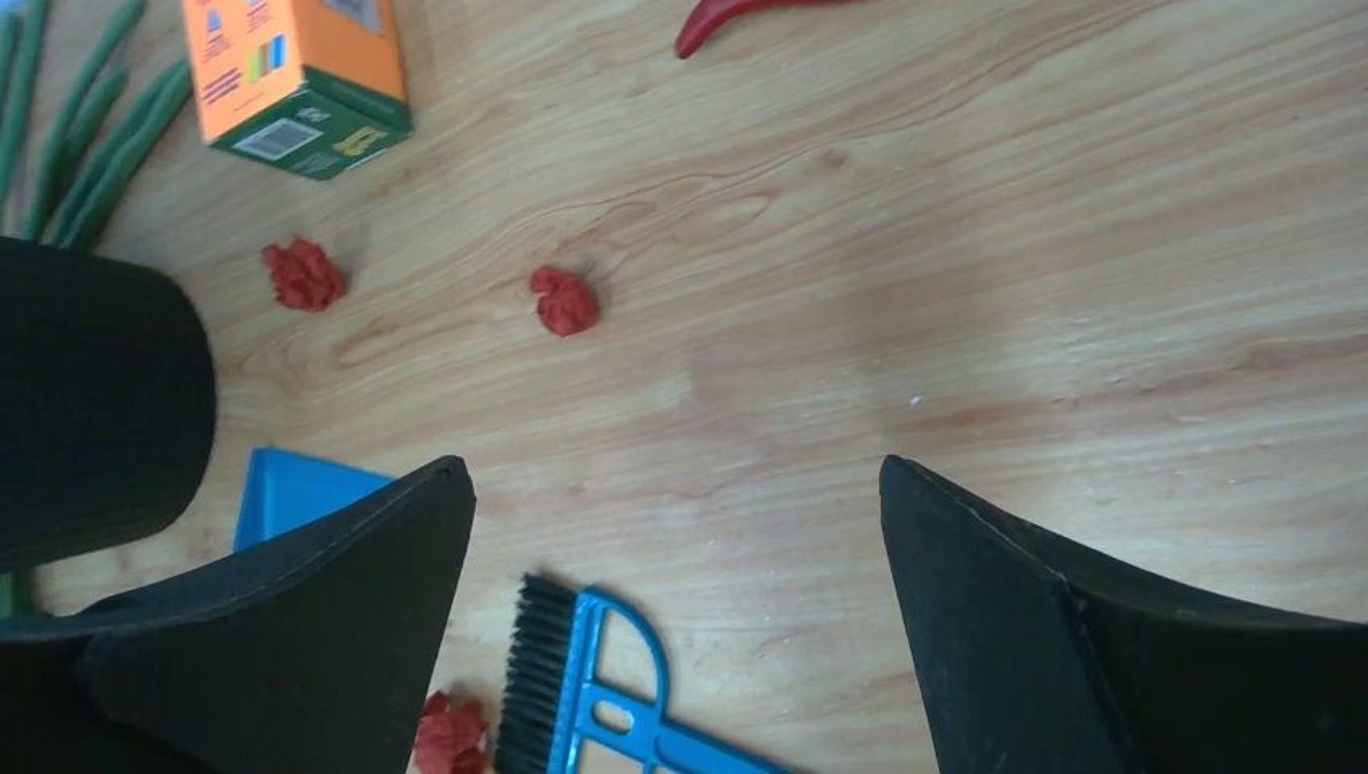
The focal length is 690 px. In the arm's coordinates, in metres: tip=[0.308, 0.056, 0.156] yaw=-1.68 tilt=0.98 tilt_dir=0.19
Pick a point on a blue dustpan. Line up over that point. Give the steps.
Blue dustpan: at (300, 487)
Going straight down, the gripper lands at: (811, 441)
Error right in the picture ≈ -0.294 m
Error up in the picture ≈ -0.029 m
Picture right, in the arm's axes = (cos(yaw), sin(yaw)) = (cos(-1.68), sin(-1.68)) = (-0.109, -0.994)
Picture up, in the arm's axes = (-sin(yaw), cos(yaw)) = (0.994, -0.109)
Move = error right × picture right + error up × picture up = -0.294 × (-0.109, -0.994) + (-0.029) × (0.994, -0.109) = (0.003, 0.295) m
Target = tip + move = (0.308, 0.056) + (0.003, 0.295) = (0.311, 0.351) m
Length of the move = √(0.003² + 0.295²) = 0.295 m
Already lined up (within 0.02 m)? 0.295 ≥ 0.02, so no
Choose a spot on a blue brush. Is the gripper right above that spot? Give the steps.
Blue brush: at (554, 694)
Going straight down, the gripper lands at: (811, 441)
Error right in the picture ≈ -0.122 m
Error up in the picture ≈ -0.119 m
Picture right, in the arm's axes = (cos(yaw), sin(yaw)) = (cos(-1.68), sin(-1.68)) = (-0.109, -0.994)
Picture up, in the arm's axes = (-sin(yaw), cos(yaw)) = (0.994, -0.109)
Move = error right × picture right + error up × picture up = -0.122 × (-0.109, -0.994) + (-0.119) × (0.994, -0.109) = (-0.105, 0.134) m
Target = tip + move = (0.308, 0.056) + (-0.105, 0.134) = (0.203, 0.190) m
Length of the move = √((-0.105)² + 0.134²) = 0.170 m
Lined up (within 0.02 m)? 0.170 ≥ 0.02, so no
